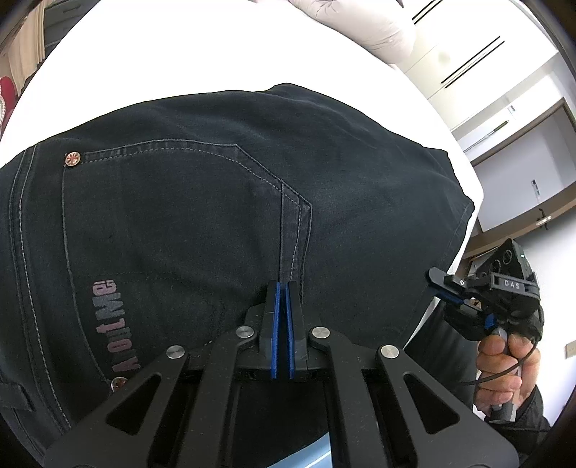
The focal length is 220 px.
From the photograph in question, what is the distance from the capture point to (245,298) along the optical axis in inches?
4.59

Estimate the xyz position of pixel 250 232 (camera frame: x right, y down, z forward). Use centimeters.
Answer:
(-1.7, 0.0, 12.8)

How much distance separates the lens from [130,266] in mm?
93

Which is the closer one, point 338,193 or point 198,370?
point 198,370

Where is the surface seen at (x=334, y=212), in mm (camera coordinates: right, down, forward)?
(39, -14, 161)

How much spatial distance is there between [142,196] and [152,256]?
33 mm

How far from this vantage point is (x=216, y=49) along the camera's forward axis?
0.784 ft

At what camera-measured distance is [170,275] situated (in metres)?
0.10

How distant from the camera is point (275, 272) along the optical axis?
0.426 feet

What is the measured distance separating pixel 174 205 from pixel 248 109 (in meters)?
0.09

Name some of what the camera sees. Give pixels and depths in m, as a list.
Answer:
- white bed (201,57): 0.217 m
- dark pants (224,223): 0.121 m

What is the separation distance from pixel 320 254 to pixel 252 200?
56mm

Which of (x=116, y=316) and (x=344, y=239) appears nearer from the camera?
(x=116, y=316)

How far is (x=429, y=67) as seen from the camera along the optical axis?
147.6cm

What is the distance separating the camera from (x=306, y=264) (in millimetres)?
141

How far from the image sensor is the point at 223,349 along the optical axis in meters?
0.07

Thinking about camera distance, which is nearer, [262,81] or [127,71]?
[127,71]

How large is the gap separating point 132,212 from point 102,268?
0.03 meters
